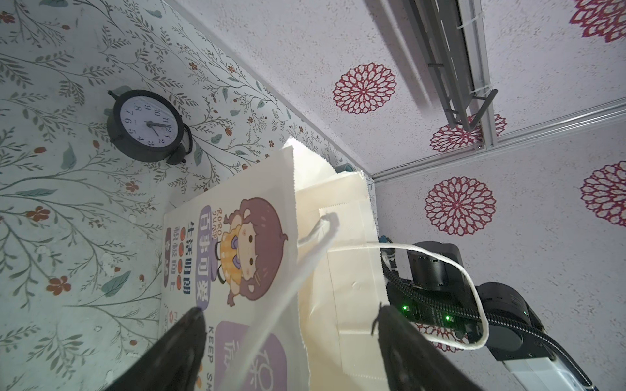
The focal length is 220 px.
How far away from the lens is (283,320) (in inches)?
5.14

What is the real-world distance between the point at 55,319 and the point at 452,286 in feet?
1.618

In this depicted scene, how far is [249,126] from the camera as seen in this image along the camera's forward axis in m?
0.494

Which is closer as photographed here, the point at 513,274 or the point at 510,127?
the point at 513,274

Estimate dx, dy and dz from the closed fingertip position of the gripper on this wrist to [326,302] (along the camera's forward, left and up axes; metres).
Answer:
(0.140, -0.035, -0.058)

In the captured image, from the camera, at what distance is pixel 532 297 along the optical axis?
609 millimetres

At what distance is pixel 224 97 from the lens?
1.505 ft

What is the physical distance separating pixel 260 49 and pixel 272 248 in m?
0.527

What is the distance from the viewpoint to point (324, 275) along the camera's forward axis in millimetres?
234

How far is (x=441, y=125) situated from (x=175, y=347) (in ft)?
2.841

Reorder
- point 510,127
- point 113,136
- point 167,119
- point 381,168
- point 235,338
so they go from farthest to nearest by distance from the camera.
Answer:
point 381,168 → point 510,127 → point 167,119 → point 113,136 → point 235,338

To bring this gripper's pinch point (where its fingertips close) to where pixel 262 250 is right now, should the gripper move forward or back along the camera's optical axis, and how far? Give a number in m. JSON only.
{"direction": "forward", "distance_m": 0.059}

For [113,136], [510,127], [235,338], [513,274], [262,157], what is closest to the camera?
[235,338]

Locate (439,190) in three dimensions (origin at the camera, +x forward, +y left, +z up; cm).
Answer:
(84.3, -56.3, 1.4)

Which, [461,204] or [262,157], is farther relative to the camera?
[461,204]

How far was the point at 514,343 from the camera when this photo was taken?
0.273m

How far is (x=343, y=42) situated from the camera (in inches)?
19.84

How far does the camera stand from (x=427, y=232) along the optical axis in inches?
32.78

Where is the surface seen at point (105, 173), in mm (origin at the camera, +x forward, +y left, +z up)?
(286, 248, 25)

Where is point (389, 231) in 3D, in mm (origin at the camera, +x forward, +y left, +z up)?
(924, -402, -149)

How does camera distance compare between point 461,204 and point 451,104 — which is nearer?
point 451,104

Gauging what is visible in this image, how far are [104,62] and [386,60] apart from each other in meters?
0.559

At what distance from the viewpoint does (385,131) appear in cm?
76.4

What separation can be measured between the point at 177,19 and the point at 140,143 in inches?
10.98

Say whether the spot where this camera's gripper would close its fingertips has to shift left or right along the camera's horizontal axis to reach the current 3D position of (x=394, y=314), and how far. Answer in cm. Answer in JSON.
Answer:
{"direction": "right", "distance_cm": 3.8}

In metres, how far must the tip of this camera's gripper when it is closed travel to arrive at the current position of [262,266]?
0.060

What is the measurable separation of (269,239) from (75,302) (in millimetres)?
259
